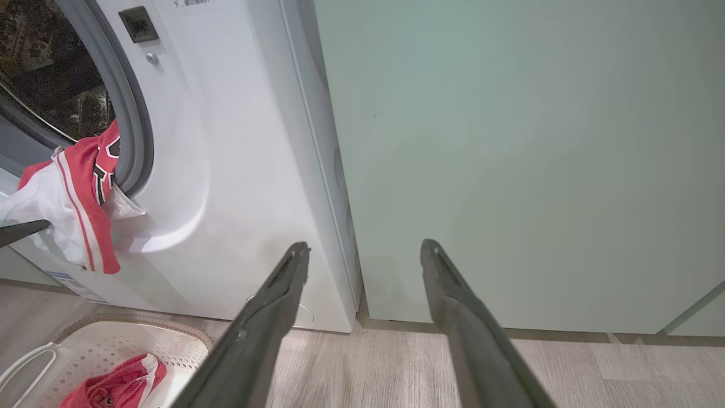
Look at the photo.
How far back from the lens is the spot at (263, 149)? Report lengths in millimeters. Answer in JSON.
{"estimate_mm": 228}

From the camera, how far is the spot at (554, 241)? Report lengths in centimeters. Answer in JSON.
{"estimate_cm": 26.3}

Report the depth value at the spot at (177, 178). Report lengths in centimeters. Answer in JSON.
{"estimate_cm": 29.2}

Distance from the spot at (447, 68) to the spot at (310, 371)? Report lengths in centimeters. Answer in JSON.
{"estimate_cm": 48.5}

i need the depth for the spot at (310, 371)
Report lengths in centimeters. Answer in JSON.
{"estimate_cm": 45.8}

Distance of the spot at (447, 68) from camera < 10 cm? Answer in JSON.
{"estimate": false}

